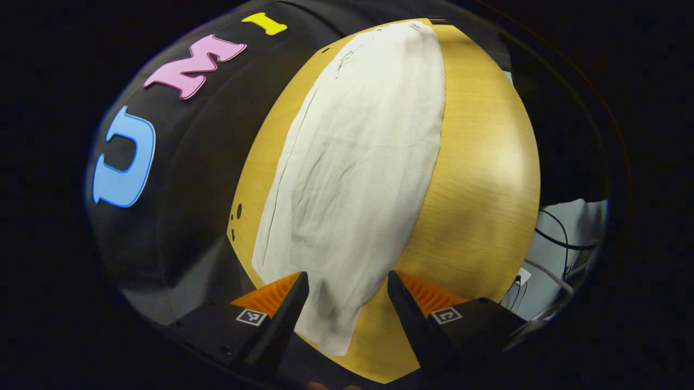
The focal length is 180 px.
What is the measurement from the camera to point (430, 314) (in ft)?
0.22

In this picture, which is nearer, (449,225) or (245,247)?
(449,225)

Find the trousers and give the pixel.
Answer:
(352, 162)

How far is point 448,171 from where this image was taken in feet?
0.46

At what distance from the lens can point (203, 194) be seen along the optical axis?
1.555 feet

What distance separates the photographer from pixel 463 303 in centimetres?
6.6

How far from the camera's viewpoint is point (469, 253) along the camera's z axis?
113mm

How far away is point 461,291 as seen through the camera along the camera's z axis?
106 millimetres

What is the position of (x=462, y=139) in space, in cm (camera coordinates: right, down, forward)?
(11.2, -6.4, 13.3)

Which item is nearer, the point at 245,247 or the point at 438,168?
the point at 438,168

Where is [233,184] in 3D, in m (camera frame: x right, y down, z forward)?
(-0.453, -0.058, 0.590)

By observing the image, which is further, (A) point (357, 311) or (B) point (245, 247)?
(B) point (245, 247)

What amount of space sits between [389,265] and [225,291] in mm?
650

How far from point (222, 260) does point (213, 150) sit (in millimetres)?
471

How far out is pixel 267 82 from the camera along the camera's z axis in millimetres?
512

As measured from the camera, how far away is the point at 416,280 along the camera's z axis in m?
0.12

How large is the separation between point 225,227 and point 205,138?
0.41 m

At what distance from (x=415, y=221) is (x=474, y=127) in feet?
0.41
